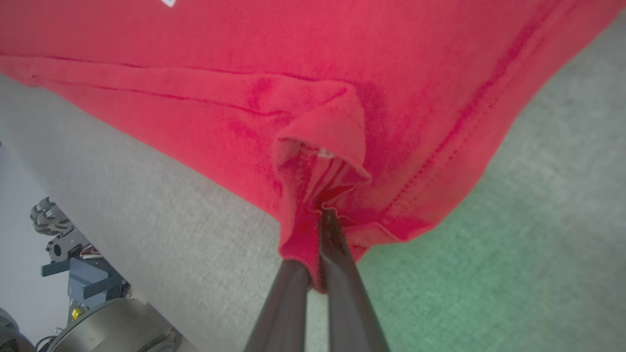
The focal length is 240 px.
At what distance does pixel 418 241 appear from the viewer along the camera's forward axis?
10.0 cm

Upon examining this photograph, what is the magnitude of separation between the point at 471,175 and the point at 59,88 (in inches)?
9.69

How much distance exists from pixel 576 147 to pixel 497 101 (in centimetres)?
3.1

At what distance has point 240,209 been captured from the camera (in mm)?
125

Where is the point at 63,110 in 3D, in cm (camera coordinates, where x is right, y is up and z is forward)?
(-17.0, 4.5, 15.5)

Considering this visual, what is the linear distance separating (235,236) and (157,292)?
0.241 feet

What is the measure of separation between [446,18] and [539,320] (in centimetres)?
12.0

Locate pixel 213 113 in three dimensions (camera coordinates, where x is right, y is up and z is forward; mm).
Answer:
(-50, 32, 121)

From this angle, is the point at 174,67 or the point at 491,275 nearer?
the point at 491,275

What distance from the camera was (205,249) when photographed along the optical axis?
13.1cm

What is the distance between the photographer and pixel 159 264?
5.64 inches

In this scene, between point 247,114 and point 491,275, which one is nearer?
point 491,275

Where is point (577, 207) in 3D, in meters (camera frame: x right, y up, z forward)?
(0.095, -0.011, 0.081)

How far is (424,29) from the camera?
0.089m

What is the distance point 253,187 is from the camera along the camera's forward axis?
12.1 centimetres

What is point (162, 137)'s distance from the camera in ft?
0.435

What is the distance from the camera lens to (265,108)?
0.112 metres

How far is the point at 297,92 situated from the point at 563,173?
4.16 inches

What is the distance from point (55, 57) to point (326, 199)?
207mm

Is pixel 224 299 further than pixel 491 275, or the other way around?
pixel 224 299

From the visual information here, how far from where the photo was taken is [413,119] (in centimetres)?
9.7
